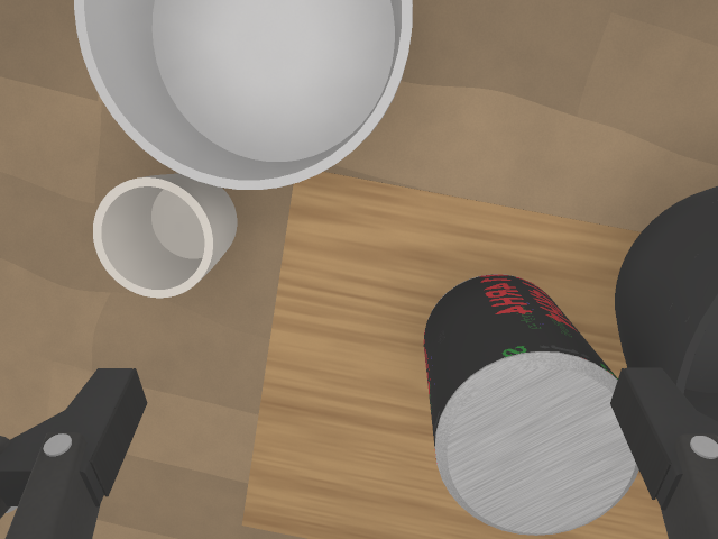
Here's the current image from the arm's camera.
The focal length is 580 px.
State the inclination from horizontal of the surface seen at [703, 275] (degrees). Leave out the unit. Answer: 86
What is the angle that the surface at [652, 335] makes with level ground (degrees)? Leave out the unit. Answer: 82
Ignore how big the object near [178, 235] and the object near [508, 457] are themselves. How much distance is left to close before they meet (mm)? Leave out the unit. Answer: 108
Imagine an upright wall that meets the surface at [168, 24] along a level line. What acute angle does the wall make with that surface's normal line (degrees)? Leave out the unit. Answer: 0
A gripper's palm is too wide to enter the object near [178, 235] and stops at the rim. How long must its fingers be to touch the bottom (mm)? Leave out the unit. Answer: 48
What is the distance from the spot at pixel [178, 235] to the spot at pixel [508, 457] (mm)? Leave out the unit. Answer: 197
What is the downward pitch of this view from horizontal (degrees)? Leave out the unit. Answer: 75
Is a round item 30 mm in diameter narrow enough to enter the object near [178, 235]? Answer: Yes.
